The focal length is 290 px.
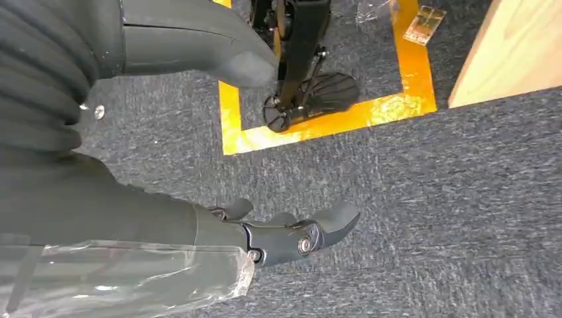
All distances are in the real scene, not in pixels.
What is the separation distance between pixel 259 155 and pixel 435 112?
16.72 inches

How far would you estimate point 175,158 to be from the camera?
86.6cm

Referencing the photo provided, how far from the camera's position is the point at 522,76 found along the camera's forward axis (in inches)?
19.12

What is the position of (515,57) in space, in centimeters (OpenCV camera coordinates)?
(34.6, -15.4, 42.0)

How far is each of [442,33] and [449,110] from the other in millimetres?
178

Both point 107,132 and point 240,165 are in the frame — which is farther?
point 107,132

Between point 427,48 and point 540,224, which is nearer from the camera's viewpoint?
point 540,224

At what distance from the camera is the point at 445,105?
606 millimetres

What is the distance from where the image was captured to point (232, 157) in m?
0.789

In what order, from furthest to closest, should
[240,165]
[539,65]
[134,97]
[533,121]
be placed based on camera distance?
[134,97], [240,165], [533,121], [539,65]

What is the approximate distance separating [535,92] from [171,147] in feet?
2.936

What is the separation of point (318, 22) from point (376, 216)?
1.369 feet

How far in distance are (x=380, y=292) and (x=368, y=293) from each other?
0.025 meters

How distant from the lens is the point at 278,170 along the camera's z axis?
0.731 metres

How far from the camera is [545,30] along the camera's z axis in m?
0.361

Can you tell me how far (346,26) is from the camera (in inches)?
28.29

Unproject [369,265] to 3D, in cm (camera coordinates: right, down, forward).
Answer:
(19.0, 22.7, 61.6)

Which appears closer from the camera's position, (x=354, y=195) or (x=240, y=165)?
(x=354, y=195)

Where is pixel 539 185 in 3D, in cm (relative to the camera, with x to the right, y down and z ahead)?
(48.1, 4.6, 53.0)

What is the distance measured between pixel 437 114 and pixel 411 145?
84 millimetres

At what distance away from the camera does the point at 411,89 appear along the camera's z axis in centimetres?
63.6

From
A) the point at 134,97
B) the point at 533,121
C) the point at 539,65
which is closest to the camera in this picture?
the point at 539,65

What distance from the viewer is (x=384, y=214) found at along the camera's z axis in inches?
24.45
